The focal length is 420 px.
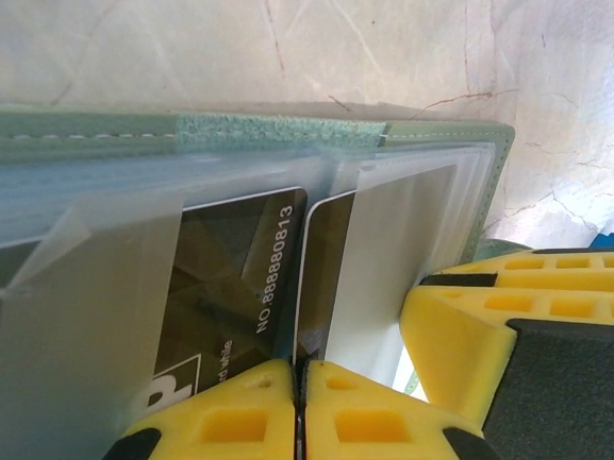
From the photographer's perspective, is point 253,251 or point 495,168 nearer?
point 253,251

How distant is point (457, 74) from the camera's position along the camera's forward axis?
97 millimetres

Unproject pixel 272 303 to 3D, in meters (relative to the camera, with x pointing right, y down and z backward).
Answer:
(-0.007, 0.014, -0.080)

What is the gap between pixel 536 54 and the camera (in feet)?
0.38

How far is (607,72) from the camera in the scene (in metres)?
0.15

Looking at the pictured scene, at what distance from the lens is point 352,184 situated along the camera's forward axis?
82 mm

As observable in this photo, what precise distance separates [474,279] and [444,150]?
1.52 inches

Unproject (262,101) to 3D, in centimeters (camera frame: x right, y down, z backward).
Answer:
(-0.7, -2.1, -6.9)

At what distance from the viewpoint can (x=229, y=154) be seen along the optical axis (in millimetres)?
67

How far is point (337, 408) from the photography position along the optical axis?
0.07 metres

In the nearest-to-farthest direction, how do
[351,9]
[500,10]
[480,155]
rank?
1. [351,9]
2. [500,10]
3. [480,155]

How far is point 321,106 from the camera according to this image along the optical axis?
3.03 inches

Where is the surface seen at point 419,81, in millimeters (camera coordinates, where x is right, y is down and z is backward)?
(24, -32, -91)

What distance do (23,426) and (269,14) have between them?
0.07 meters

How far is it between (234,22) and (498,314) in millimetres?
77

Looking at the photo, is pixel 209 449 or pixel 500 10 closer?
pixel 209 449

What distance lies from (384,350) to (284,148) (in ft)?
0.26

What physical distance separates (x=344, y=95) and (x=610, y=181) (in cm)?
20.1

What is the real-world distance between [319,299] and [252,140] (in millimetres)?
37

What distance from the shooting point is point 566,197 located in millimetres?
184

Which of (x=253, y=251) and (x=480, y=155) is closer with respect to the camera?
(x=253, y=251)

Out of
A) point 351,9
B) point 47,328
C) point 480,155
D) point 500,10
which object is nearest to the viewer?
point 47,328

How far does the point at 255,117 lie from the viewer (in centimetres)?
6.9
